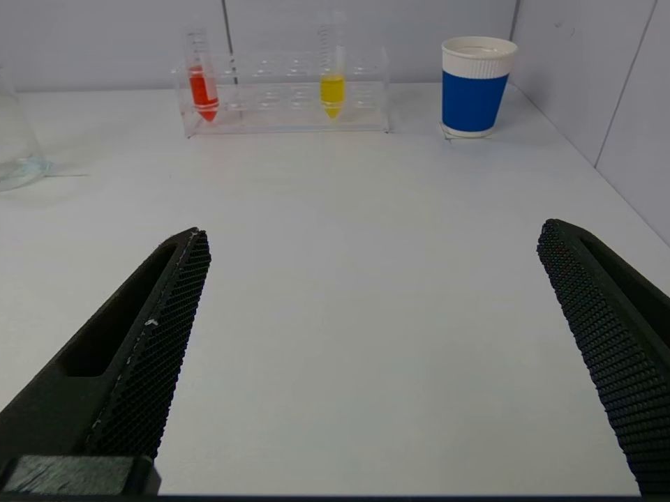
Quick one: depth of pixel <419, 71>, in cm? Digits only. 66.7
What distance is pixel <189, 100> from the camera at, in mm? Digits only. 610
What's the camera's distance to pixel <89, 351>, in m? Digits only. 0.086
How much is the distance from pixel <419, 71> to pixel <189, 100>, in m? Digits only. 0.329
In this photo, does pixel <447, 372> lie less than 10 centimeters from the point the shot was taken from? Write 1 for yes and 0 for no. 0
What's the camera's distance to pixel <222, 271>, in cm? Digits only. 33.3
